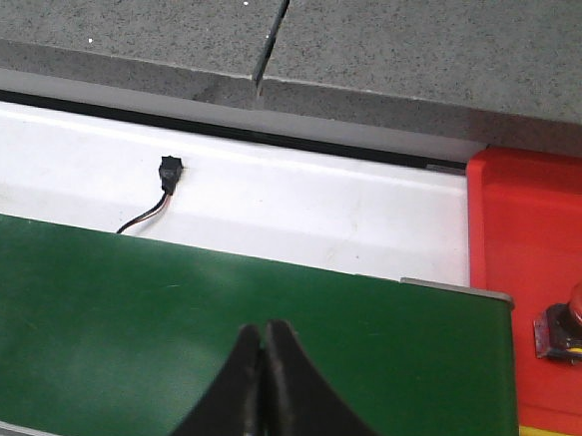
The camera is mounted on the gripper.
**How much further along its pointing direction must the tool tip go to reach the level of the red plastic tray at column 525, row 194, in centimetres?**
36.5

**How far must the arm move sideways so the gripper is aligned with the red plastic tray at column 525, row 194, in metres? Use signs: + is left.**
-0.252

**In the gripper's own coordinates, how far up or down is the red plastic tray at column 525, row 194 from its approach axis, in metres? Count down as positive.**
0.067

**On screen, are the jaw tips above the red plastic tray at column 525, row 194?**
no

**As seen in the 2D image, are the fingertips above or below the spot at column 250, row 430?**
above

